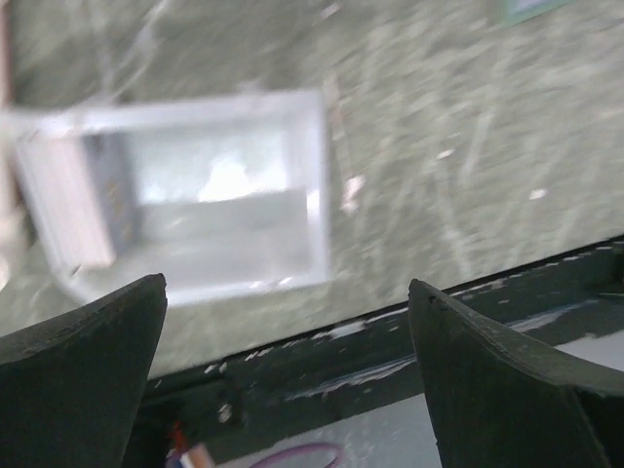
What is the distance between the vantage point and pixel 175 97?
0.925ft

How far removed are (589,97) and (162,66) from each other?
33.9cm

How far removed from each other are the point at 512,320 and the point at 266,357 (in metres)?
0.259

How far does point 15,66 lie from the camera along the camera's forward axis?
25.4 centimetres

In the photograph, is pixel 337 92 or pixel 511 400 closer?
pixel 511 400

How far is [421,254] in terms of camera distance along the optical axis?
0.383 metres

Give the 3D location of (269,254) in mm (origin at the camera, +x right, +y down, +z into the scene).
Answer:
(-29, 14, 288)

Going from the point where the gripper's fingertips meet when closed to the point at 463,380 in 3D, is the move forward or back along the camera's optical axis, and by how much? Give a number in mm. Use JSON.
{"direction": "back", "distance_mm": 50}

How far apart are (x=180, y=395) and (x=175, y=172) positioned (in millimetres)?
208

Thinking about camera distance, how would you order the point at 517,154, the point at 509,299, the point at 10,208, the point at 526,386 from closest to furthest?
1. the point at 526,386
2. the point at 10,208
3. the point at 517,154
4. the point at 509,299

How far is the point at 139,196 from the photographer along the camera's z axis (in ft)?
1.000

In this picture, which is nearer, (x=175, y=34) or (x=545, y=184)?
(x=175, y=34)

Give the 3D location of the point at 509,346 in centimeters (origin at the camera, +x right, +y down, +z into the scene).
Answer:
(4.1, 2.3, 8.8)

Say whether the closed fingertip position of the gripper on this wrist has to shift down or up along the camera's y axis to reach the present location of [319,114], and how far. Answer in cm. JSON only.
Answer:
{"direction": "up", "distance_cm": 8.3}

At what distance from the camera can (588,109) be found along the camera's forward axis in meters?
0.358

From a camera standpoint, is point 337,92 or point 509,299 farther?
point 509,299

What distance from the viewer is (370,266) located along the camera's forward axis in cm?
37.6

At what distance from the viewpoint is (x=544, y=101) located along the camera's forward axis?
0.346m

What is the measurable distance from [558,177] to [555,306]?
0.149m

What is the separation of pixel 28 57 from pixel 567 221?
0.456 metres

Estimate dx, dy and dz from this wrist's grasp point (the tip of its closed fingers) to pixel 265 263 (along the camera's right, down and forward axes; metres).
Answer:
(-0.021, 0.001, 0.129)

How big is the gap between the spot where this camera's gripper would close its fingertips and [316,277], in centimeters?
12.2

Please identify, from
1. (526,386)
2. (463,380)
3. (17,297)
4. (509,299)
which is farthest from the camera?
(509,299)

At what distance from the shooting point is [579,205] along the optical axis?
15.72 inches

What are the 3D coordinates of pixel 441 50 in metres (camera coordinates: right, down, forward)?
(0.094, -0.134, 0.309)

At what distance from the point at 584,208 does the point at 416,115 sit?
8.06 inches

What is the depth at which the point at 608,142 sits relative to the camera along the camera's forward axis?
37.7 cm
